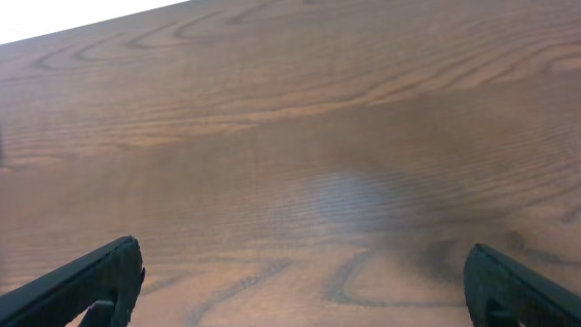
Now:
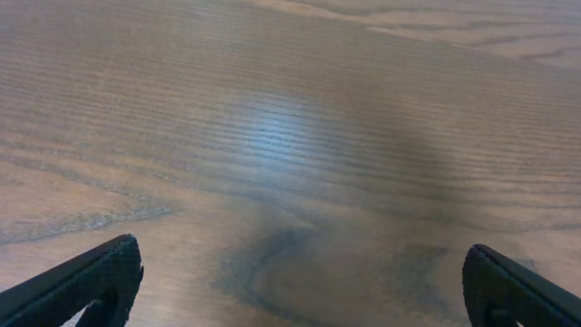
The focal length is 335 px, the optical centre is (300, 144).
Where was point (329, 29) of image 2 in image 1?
[341, 116]
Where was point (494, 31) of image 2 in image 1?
[457, 70]
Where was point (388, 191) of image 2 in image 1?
[408, 214]
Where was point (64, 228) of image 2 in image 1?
[236, 289]
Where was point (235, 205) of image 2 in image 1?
[320, 250]
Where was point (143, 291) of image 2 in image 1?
[287, 311]
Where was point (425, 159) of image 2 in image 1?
[427, 185]
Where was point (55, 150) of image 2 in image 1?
[215, 248]
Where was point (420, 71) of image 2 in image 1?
[409, 123]
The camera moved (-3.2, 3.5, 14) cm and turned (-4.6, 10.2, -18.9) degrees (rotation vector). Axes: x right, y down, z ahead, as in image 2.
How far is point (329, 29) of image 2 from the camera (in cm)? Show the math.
In image 1: (341, 116)
Lens distortion: small
Without the rotation = (341, 116) rotated by (4.6, -10.2, 18.9) degrees = (294, 95)
Shift in y = 95 - 29 = 66 px
Pixels from centre = 95 - 144 = -49 px
Depth = (focal length · move down - pixels from centre · move ahead) / shift = (335 · 3.5 - (-49) · 14) / 66 = (1172.5 - (-686)) / 66 = 1858.5 / 66 = 28.2 cm
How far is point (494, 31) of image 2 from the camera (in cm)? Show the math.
In image 1: (457, 70)
Lens distortion: small
Without the rotation = (457, 70) rotated by (4.6, -10.2, 18.9) degrees = (410, 91)
Shift in x = 410 - 494 = -84 px
Pixels from centre = 410 - 300 = 110 px
Depth = (focal length · move right - pixels from centre · move ahead) / shift = (335 · (-3.2) - 110 · 14) / (-84) = (-1072 - 1540) / (-84) = -2612 / (-84) = 31.1 cm
